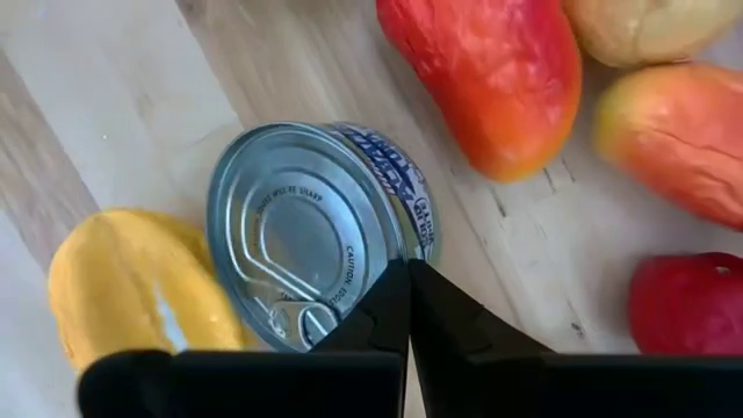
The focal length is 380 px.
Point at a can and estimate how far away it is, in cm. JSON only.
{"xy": [320, 204], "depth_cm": 11.8}
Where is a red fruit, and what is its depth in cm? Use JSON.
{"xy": [685, 307], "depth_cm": 14.3}
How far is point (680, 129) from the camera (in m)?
0.13
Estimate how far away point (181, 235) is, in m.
0.15
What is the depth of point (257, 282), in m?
0.13
